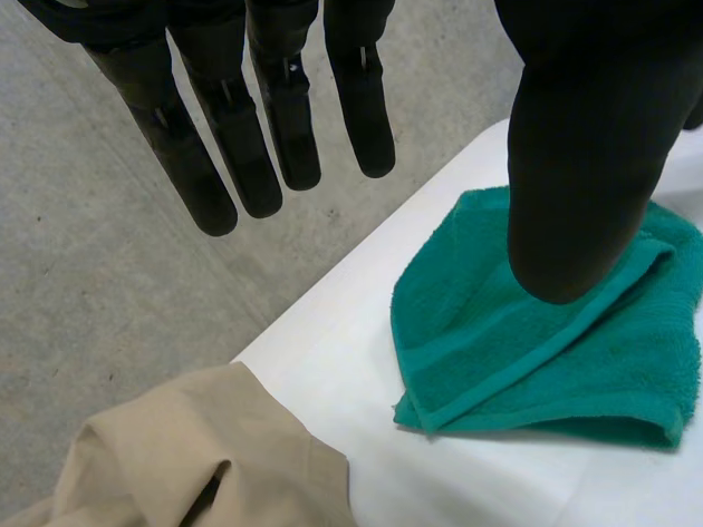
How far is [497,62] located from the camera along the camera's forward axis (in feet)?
3.09

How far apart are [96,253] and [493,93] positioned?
0.82 m

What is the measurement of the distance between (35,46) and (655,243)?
2.270 feet

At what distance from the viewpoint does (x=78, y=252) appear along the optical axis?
571 mm

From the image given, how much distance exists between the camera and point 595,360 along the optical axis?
27.2 centimetres

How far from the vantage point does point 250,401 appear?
14.03 inches

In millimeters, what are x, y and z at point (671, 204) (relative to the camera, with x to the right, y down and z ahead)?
(276, -51, 374)

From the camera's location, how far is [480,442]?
0.28 m

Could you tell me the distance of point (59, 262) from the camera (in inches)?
22.05

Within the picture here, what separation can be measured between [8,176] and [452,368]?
0.56 metres

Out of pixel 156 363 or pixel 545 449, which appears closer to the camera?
pixel 545 449

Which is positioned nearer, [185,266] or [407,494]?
[407,494]

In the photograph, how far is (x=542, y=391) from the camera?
27.6cm

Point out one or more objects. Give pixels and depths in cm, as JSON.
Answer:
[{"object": "beige garment", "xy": [185, 462], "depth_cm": 22.2}, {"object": "green towel", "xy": [532, 363], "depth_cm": 29.6}]

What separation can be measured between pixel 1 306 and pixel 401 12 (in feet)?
2.56

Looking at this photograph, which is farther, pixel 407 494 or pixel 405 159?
pixel 405 159

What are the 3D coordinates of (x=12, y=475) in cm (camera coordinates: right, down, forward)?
(-42.6, 26.7, 54.8)

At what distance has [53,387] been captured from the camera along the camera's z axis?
0.56 m
